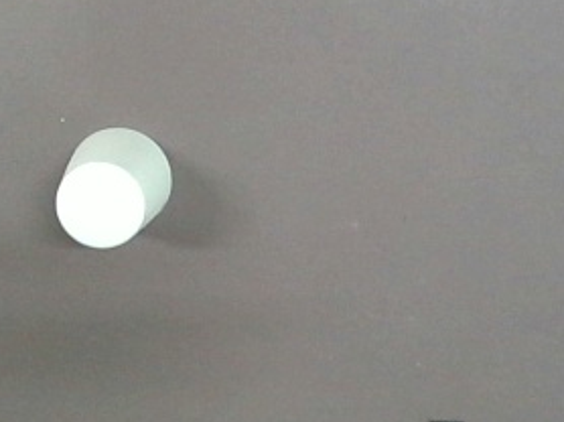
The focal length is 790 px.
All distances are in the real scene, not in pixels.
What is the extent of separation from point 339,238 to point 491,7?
7.84 inches

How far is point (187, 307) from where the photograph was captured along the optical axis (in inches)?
23.75

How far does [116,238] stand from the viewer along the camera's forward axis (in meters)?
0.498

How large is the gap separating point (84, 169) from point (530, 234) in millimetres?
333

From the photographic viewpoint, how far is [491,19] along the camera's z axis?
0.561 m

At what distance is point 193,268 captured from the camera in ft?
1.956

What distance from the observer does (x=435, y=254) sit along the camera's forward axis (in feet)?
1.975

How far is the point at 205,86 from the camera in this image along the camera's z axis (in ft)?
1.847

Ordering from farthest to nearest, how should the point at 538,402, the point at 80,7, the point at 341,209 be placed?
the point at 538,402 > the point at 341,209 > the point at 80,7

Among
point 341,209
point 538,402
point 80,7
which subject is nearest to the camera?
point 80,7

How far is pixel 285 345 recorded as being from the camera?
61.5 cm

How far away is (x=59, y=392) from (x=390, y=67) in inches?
14.03

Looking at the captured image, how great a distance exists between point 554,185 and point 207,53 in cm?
27.3

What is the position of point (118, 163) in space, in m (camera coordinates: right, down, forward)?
(-0.105, -0.031, 0.498)

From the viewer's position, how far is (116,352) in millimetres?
610

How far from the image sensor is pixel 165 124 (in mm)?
568

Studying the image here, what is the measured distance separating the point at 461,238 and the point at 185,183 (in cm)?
21.0

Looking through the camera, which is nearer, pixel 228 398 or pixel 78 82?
pixel 78 82

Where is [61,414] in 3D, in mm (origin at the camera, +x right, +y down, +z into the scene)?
(-175, 162, 621)

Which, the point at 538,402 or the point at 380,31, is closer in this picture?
the point at 380,31

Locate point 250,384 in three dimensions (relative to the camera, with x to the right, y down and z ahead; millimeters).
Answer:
(-25, 135, 621)

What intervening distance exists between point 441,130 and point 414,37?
0.071m
